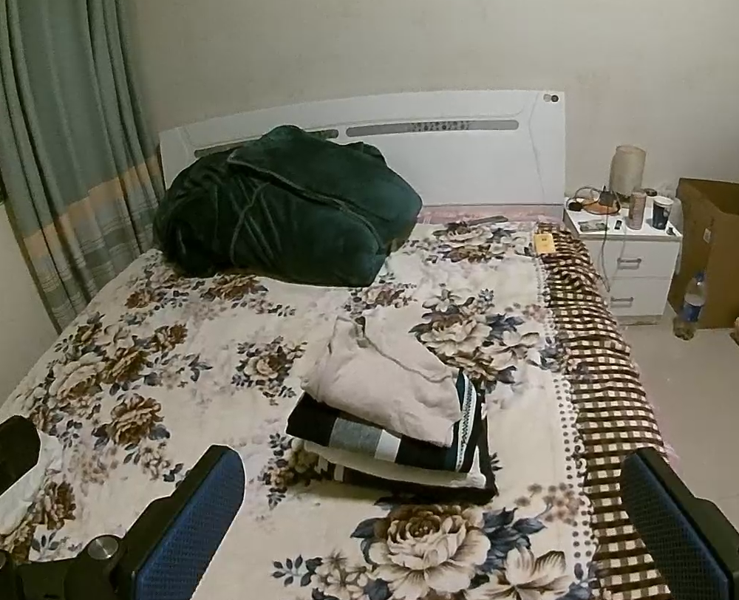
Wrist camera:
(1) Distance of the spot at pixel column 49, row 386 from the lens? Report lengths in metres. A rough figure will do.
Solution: About 1.16 m from the camera.
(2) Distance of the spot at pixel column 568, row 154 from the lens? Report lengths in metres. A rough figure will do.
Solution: About 1.88 m from the camera.
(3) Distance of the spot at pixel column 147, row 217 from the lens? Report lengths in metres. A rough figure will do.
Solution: About 2.18 m from the camera.
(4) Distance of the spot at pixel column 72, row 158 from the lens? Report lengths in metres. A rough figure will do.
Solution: About 1.61 m from the camera.
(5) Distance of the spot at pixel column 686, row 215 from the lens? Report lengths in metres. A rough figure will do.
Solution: About 1.75 m from the camera.
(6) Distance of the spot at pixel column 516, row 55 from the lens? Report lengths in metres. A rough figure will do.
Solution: About 1.68 m from the camera.
